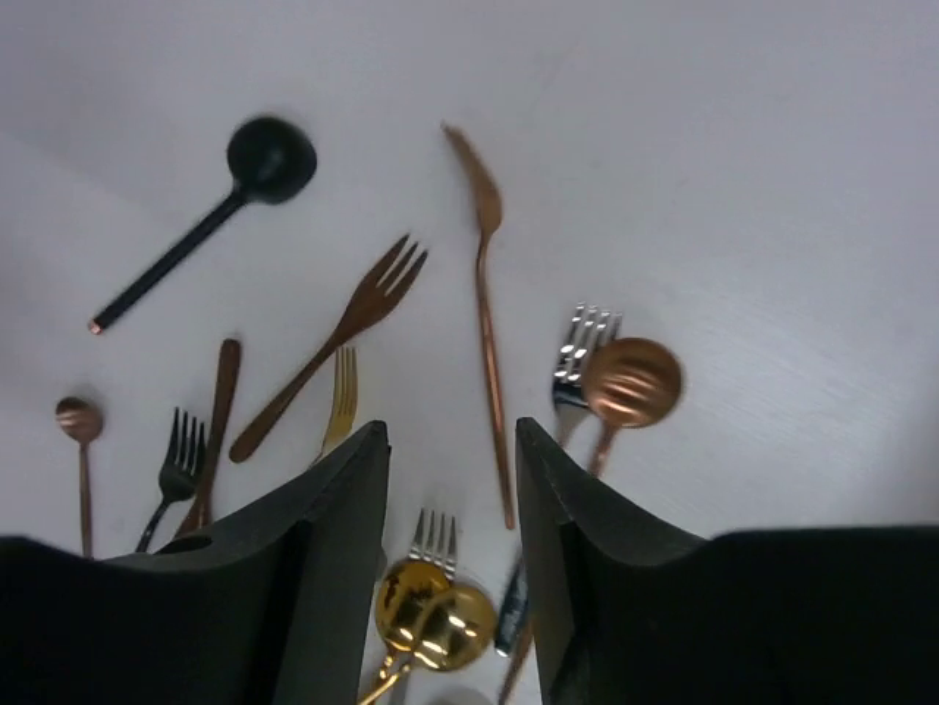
Question: Give me the side offset to the copper-bowled spoon located at x=631, y=382, measured from the fingertips. (Unit: centimetres) Just the number. Use signs: + is right.
Answer: 8.5

Question: Give the distance from the end effector fingertips to the silver fork located at x=594, y=326. (Unit: centimetres) Just the number.
Answer: 17.8

Question: Lateral offset direction of the copper spoon located at x=79, y=417 relative to the TCP: left or right?
Answer: left

Question: how much further does the gripper need to advance to be level with the copper spoon located at x=79, y=417
(Unit: centimetres) Just the number.
Answer: 11.3

Question: Work out how far the copper-bowled spoon located at x=631, y=382 is from the camera's viewpoint. (Unit: centimetres) Just the number.
Answer: 28.8

